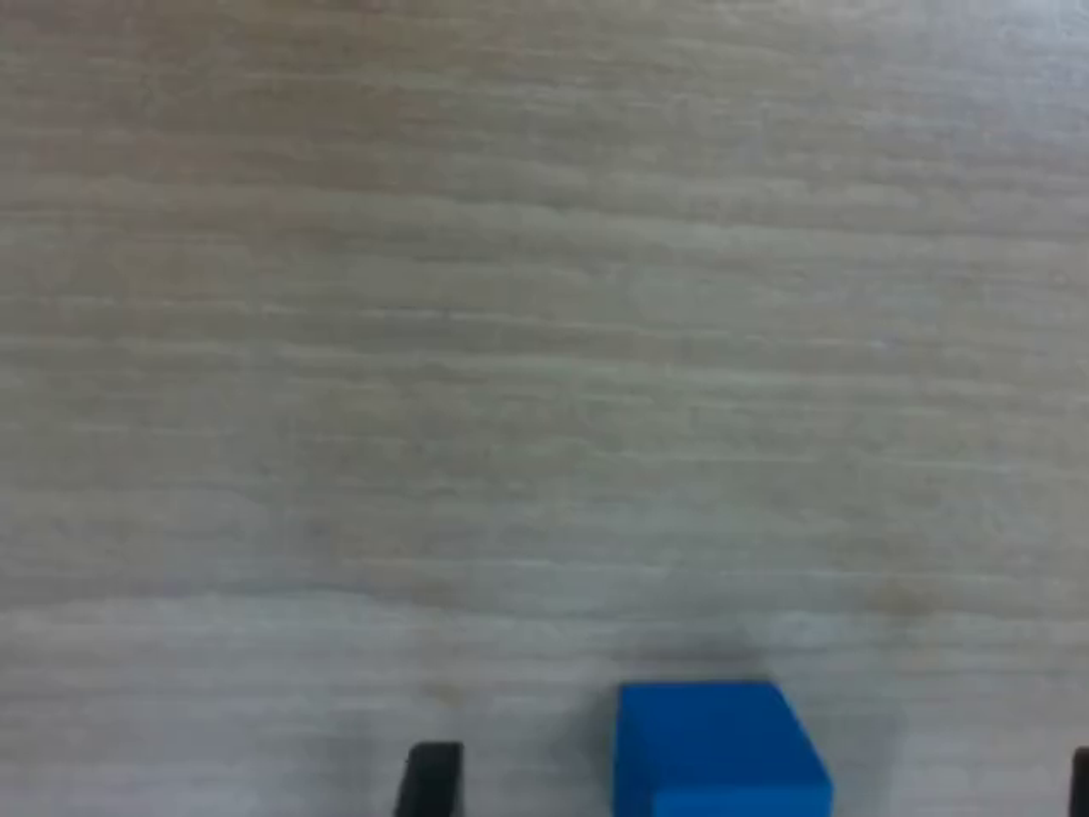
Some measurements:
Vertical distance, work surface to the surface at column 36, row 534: 0 mm.
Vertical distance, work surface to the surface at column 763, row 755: 20 mm.
